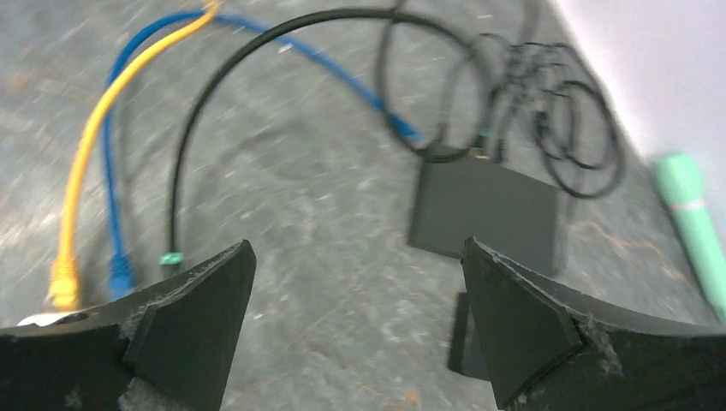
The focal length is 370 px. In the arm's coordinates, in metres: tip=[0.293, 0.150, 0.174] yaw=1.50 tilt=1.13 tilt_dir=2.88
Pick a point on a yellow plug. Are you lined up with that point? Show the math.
Yellow plug: at (62, 282)
Spot straight below the gripper: (283, 267)
Offset right in the picture ≈ -0.140 m
Offset up in the picture ≈ -0.013 m
Picture right, in the arm's axes = (cos(yaw), sin(yaw)) = (cos(1.50), sin(1.50)) = (0.071, 0.997)
Picture up, in the arm's axes = (-sin(yaw), cos(yaw)) = (-0.997, 0.071)
Move = offset right · picture right + offset up · picture up = -0.140 · (0.071, 0.997) + (-0.013) · (-0.997, 0.071) = (0.003, -0.141) m
New position = tip + move = (0.293, 0.150) + (0.003, -0.141) = (0.296, 0.009) m
Distance to move = √(0.003² + (-0.141)²) = 0.141 m
Lined up (within 0.02 m)? 0.141 ≥ 0.02, so no
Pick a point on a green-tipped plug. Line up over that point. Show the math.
Green-tipped plug: at (170, 257)
Spot straight below the gripper: (283, 267)
Offset right in the picture ≈ -0.080 m
Offset up in the picture ≈ 0.003 m
Picture right, in the arm's axes = (cos(yaw), sin(yaw)) = (cos(1.50), sin(1.50)) = (0.071, 0.997)
Picture up, in the arm's axes = (-sin(yaw), cos(yaw)) = (-0.997, 0.071)
Move = offset right · picture right + offset up · picture up = -0.080 · (0.071, 0.997) + 0.003 · (-0.997, 0.071) = (-0.009, -0.080) m
New position = tip + move = (0.293, 0.150) + (-0.009, -0.080) = (0.284, 0.070) m
Distance to move = √((-0.009)² + (-0.080)²) = 0.081 m
Lined up before the move (within 0.02 m)? 0.081 ≥ 0.02, so no
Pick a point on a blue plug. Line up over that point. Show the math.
Blue plug: at (120, 273)
Spot straight below the gripper: (283, 267)
Offset right in the picture ≈ -0.110 m
Offset up in the picture ≈ -0.008 m
Picture right, in the arm's axes = (cos(yaw), sin(yaw)) = (cos(1.50), sin(1.50)) = (0.071, 0.997)
Picture up, in the arm's axes = (-sin(yaw), cos(yaw)) = (-0.997, 0.071)
Move = offset right · picture right + offset up · picture up = -0.110 · (0.071, 0.997) + (-0.008) · (-0.997, 0.071) = (0.000, -0.110) m
New position = tip + move = (0.293, 0.150) + (0.000, -0.110) = (0.293, 0.040) m
Distance to move = √(0.000² + (-0.110)²) = 0.110 m
Lined up before the move (within 0.02 m)? 0.110 ≥ 0.02, so no
